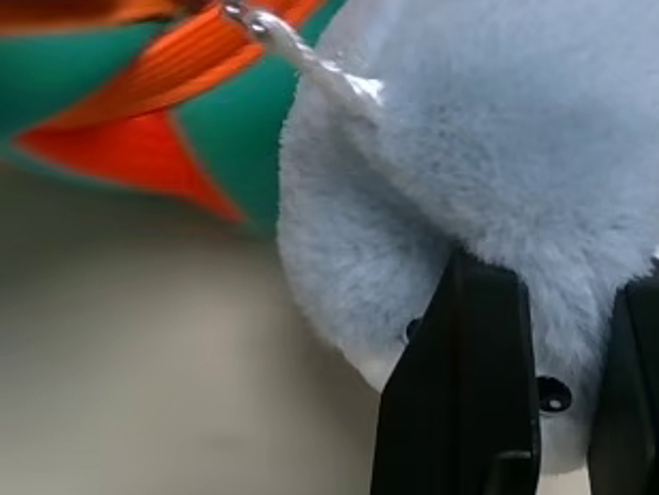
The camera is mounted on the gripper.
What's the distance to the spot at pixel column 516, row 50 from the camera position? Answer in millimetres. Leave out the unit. 106
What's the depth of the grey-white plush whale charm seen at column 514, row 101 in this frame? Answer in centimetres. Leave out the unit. 10.7
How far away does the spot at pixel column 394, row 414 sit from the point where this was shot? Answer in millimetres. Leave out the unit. 90
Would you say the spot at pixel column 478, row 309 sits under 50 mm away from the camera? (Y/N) N
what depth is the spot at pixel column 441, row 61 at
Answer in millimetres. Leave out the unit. 111
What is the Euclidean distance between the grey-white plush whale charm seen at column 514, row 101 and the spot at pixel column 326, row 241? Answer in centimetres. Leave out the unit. 3.7
